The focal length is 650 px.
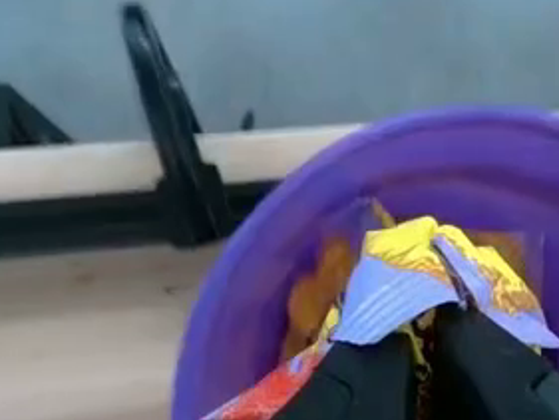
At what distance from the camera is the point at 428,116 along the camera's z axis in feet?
0.53

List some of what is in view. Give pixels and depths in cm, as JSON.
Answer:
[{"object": "yellow wrapped candy", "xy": [410, 283], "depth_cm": 9.5}]

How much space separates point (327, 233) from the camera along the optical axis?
0.17 meters

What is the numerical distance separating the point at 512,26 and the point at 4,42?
919mm

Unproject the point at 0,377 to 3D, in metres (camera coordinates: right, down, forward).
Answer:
(-0.106, 0.065, 0.264)

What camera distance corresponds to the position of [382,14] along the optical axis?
3.900 feet

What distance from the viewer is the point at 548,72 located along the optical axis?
1170mm

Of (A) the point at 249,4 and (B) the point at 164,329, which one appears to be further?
(A) the point at 249,4

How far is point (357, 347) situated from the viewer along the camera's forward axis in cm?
8.0

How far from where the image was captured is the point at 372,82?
1166mm

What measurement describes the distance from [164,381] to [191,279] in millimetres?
41

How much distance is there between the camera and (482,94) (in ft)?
3.82

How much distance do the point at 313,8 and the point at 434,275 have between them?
3.806 ft

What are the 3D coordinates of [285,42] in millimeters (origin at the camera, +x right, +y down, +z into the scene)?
(15, -304, 1179)

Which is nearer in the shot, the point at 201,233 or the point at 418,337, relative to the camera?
the point at 418,337

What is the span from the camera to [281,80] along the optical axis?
1.17 metres

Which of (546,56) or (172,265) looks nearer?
(172,265)

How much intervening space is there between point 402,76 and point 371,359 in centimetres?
114.4
